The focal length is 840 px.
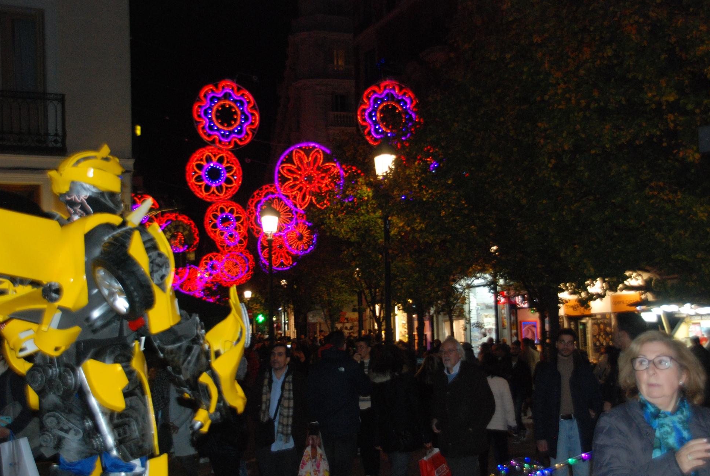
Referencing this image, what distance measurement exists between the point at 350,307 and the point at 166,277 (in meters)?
42.3

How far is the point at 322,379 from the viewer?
9.02 metres

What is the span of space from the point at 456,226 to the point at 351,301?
2264 centimetres

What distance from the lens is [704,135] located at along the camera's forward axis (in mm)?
6721

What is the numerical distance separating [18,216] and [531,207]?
12.8 metres

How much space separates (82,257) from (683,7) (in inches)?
445

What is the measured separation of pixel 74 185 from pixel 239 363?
1442 millimetres

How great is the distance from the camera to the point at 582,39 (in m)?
13.3

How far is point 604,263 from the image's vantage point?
1460 cm

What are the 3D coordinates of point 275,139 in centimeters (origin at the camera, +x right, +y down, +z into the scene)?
(-751, -930, 7948)

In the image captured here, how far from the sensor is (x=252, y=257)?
35298 millimetres

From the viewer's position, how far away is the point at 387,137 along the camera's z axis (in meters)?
16.5

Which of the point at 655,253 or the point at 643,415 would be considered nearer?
the point at 643,415

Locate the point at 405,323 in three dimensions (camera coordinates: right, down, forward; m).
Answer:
(2.55, 4.30, 42.22)

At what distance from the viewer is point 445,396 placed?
8.37 meters

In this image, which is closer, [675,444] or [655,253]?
[675,444]

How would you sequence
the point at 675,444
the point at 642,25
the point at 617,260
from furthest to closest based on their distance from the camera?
1. the point at 617,260
2. the point at 642,25
3. the point at 675,444

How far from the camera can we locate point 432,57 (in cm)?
3630

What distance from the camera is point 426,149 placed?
19.2 meters

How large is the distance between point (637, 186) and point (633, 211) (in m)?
0.39

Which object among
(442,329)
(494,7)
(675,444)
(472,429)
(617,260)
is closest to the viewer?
(675,444)

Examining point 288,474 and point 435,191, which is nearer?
point 288,474

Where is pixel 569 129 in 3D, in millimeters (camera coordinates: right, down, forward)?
(3420, -1721, 13372)
